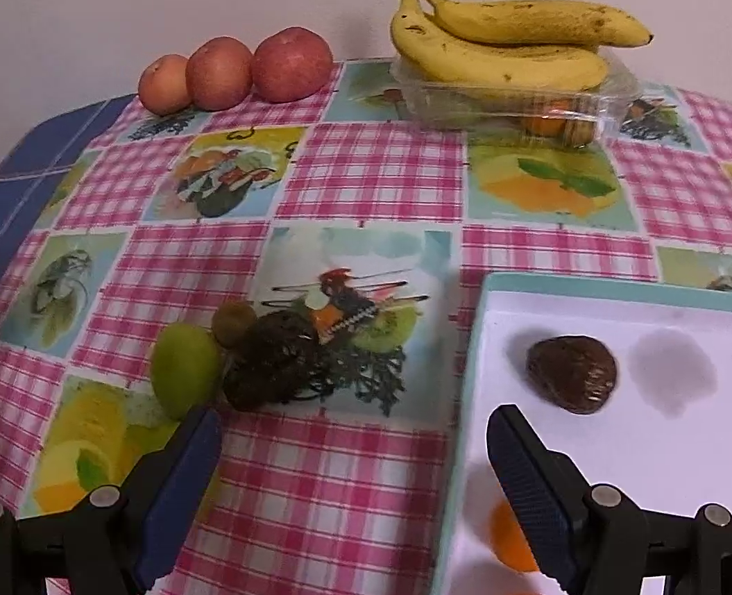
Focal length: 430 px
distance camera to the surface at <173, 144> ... 14 in
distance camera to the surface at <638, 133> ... 11 in
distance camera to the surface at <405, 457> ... 7 in
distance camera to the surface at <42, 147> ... 17 in
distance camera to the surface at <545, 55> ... 10 in
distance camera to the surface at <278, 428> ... 8 in
